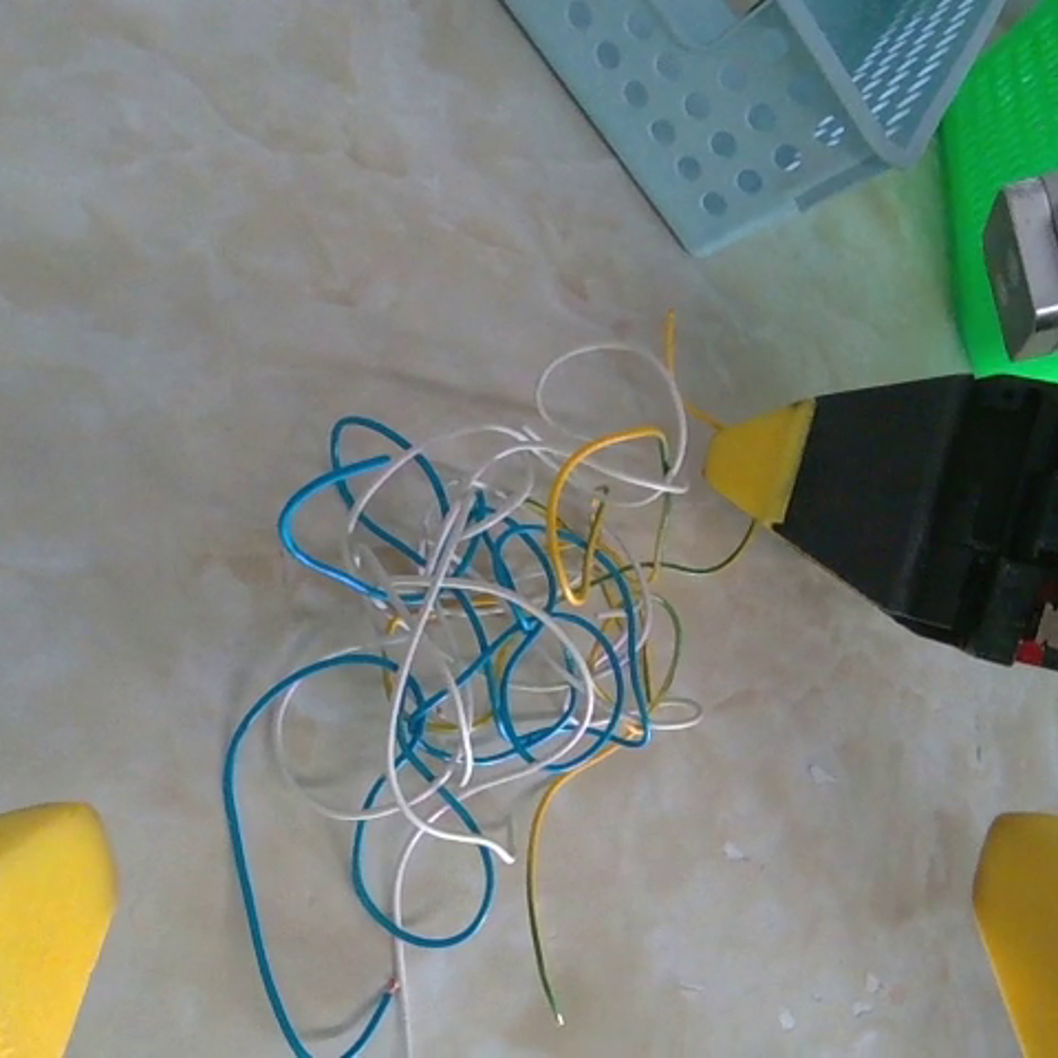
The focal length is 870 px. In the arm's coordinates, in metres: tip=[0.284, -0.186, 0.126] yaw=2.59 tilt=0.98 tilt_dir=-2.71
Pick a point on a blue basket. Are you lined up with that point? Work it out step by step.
Blue basket: at (739, 120)
Spot straight below the gripper: (197, 830)
Gap right in the picture ≈ 0.120 m
Gap up in the picture ≈ 0.209 m
Picture right, in the arm's axes = (cos(yaw), sin(yaw)) = (cos(2.59), sin(2.59)) = (-0.852, 0.524)
Picture up, in the arm's axes = (-sin(yaw), cos(yaw)) = (-0.524, -0.852)
Move = gap right * picture right + gap up * picture up = 0.120 * (-0.852, 0.524) + 0.209 * (-0.524, -0.852) = (-0.212, -0.115) m
Goal = tip + move = (0.284, -0.186) + (-0.212, -0.115) = (0.072, -0.301) m
Distance to move = sqrt((-0.212)^2 + (-0.115)^2) = 0.241 m
Lined up (within 0.02 m)? 0.241 >= 0.02, so no
